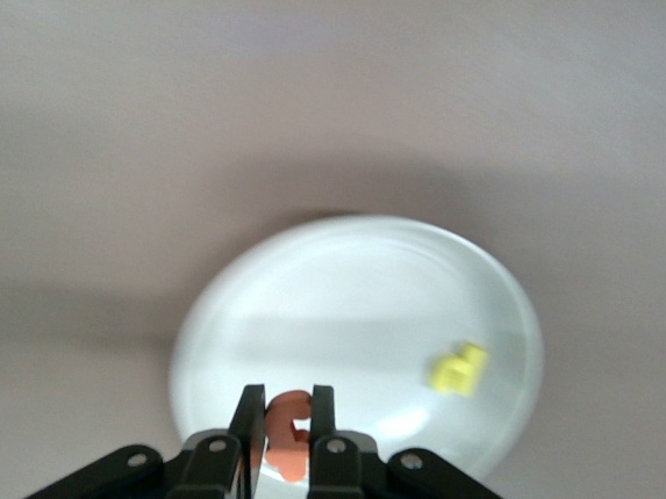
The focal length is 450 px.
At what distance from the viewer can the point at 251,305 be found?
239mm

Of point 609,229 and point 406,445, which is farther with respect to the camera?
point 406,445

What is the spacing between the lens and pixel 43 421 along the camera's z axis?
0.251 metres

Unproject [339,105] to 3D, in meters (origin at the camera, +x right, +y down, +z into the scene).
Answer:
(0.003, -0.070, 0.218)

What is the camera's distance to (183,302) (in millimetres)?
239

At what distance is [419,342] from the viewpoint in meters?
0.263

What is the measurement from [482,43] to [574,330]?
18.0cm

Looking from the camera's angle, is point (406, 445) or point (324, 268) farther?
point (406, 445)

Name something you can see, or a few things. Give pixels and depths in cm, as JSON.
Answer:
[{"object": "beige plate", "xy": [294, 282], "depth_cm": 23.9}]

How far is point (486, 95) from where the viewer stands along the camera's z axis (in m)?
0.227

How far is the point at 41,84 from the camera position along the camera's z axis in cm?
19.7

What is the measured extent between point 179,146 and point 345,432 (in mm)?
153

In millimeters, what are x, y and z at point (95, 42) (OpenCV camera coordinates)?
(-105, -92, 195)

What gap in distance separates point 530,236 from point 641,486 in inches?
9.01

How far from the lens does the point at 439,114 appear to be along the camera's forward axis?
0.744ft

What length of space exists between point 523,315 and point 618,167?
98mm

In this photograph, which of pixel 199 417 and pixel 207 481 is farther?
pixel 199 417

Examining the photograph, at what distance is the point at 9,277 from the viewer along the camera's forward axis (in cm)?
22.2
